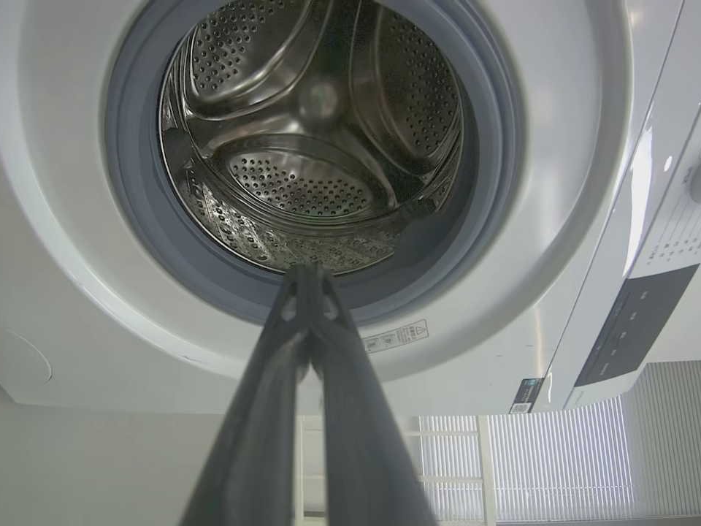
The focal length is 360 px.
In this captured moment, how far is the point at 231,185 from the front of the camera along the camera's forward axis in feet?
2.307

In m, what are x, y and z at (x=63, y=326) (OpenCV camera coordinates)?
(-0.323, 0.073, 0.374)

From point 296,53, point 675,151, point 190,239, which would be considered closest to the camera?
point 675,151

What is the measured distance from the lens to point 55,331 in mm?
377

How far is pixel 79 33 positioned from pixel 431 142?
0.541 meters

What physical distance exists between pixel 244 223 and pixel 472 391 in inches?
19.20

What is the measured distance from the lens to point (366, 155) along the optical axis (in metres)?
0.681

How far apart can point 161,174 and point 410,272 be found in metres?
0.277

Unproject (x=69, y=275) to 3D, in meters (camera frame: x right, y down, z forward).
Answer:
(-0.281, 0.013, 0.332)

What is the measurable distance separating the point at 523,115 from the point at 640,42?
0.080 meters

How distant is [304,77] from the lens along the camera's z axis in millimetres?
597

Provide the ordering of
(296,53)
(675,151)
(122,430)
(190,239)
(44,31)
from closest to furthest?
1. (44,31)
2. (675,151)
3. (190,239)
4. (296,53)
5. (122,430)

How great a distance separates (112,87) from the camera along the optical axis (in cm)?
25.8

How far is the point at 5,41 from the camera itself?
0.741 ft

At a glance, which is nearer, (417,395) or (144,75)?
(144,75)

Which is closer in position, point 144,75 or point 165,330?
point 144,75

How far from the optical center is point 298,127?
648 millimetres

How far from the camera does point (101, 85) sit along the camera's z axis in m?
0.258

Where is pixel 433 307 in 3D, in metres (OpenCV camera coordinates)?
(0.085, 0.046, 0.387)

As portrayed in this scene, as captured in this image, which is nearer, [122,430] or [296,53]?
[296,53]

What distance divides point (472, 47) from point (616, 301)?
283mm

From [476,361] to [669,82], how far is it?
290 millimetres

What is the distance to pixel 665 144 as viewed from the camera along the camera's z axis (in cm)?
28.3
